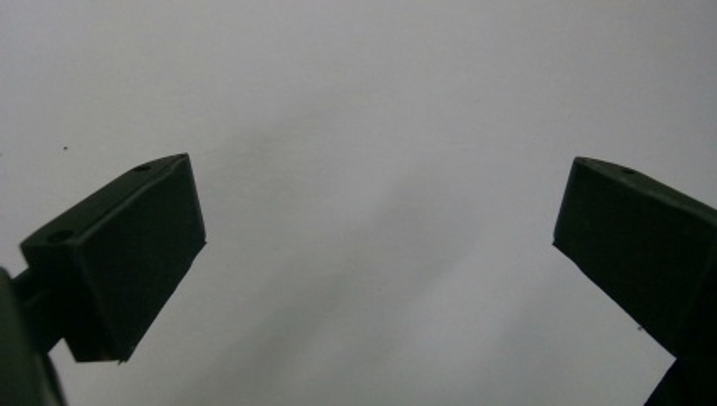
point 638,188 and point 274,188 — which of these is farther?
point 274,188

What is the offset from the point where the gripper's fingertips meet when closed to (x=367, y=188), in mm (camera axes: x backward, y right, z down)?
(-73, 0, -3)

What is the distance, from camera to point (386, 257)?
16.6 centimetres

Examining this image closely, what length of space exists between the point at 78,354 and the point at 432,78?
20.3 cm

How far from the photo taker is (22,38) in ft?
0.680

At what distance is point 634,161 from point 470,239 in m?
0.108

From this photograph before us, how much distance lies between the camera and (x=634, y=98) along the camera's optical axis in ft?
0.715

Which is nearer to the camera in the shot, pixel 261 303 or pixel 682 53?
pixel 261 303

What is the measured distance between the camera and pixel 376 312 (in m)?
0.156

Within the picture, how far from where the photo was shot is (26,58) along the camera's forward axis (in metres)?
0.201

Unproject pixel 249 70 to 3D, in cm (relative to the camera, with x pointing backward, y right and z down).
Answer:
(-20.8, -6.2, -7.6)

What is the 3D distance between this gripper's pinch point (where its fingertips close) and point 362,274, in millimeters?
65

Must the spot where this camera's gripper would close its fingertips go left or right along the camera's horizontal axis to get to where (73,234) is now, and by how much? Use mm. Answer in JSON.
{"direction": "left", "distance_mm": 49}

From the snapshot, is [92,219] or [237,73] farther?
[237,73]

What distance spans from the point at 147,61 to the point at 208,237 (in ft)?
0.382

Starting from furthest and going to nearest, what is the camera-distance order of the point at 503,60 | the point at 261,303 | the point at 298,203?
1. the point at 503,60
2. the point at 298,203
3. the point at 261,303

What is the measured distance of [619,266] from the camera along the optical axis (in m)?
0.073

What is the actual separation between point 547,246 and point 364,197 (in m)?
0.090

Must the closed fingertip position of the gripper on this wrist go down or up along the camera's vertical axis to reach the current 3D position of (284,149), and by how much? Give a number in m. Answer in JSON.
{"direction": "up", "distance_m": 0.023}

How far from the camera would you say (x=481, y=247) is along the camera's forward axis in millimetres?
171

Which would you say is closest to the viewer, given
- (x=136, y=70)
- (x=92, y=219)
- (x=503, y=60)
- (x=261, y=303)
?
(x=92, y=219)

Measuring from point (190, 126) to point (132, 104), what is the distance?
35 millimetres

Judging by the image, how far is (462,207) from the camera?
180 millimetres

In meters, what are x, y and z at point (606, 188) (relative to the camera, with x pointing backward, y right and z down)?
(-0.075, 0.051, -0.003)

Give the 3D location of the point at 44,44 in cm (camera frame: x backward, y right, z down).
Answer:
(-20.7, -17.8, -9.0)

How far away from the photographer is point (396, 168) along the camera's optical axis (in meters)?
0.187

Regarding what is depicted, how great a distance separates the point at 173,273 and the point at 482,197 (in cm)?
14.6
